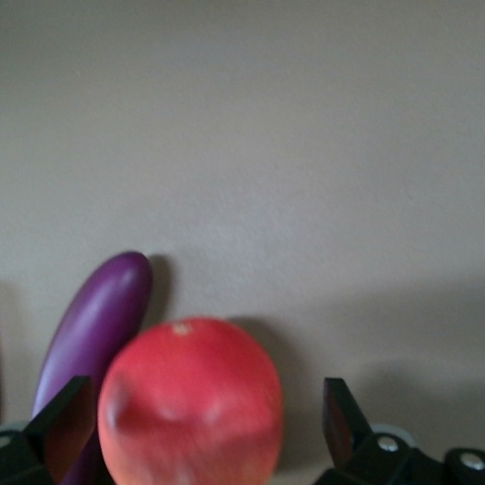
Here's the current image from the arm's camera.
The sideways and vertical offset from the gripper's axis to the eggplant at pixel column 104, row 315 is 2.2 in to the left and 0.8 in up.
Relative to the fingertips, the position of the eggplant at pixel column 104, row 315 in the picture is higher.
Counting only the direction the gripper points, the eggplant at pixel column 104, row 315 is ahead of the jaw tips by 1.2 in.
